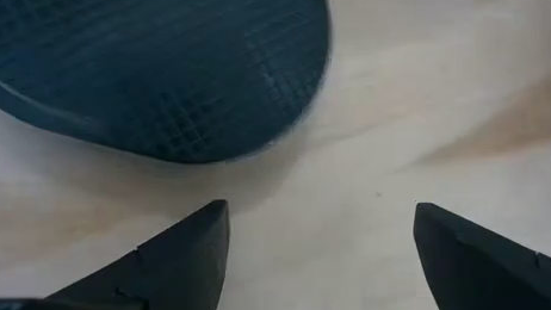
Q: Which one is deeper in the image, point (369, 217) or point (271, 26)?
A: point (369, 217)
Q: Tell me the distance from the camera to point (418, 197).
A: 5.3 inches
Q: What is the depth value of point (382, 305)?
A: 5.3 inches
Q: Please tell me the depth of point (352, 140) as seen from the camera.
A: 5.0 inches
Q: Work out how far point (369, 217) is from point (402, 144).
A: 1.1 inches
